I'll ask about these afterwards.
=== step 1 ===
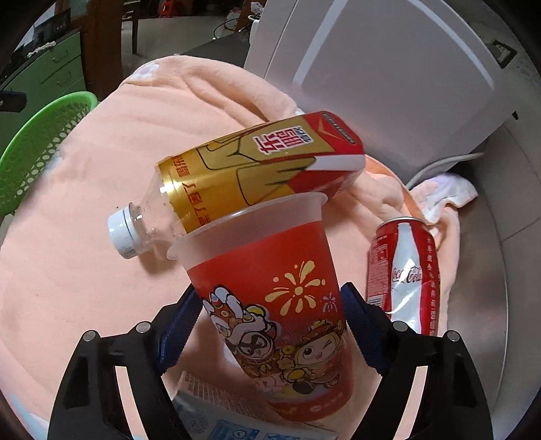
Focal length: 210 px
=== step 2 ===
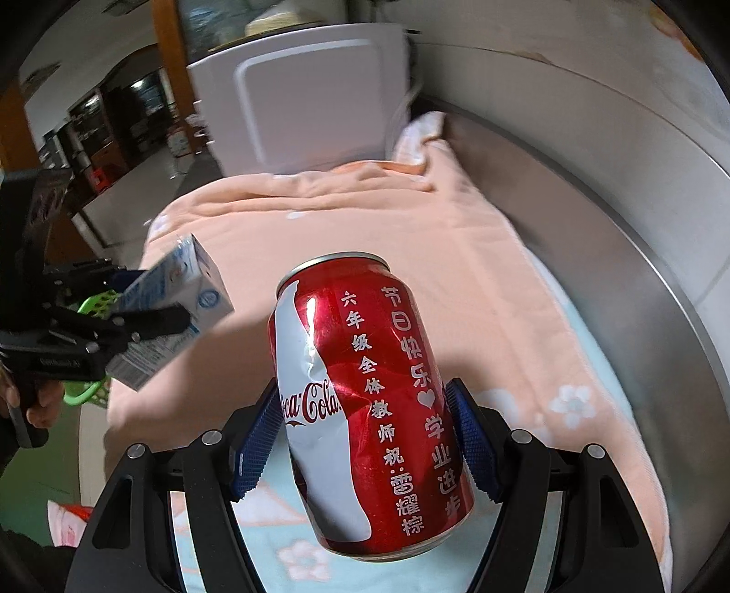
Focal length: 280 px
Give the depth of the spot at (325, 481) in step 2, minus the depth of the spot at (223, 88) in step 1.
-12.0 cm

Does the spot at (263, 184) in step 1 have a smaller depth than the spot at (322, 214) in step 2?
Yes

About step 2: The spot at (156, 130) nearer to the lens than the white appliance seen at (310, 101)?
No

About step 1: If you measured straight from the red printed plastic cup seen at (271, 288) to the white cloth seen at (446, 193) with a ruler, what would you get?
27.5 cm

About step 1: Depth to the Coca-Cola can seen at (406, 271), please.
12.6 cm

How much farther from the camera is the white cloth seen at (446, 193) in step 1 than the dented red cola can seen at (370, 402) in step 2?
12.3 cm

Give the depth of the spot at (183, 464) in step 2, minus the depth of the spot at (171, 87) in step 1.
-14.7 cm

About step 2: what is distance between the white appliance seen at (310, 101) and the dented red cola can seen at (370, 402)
38.8 cm

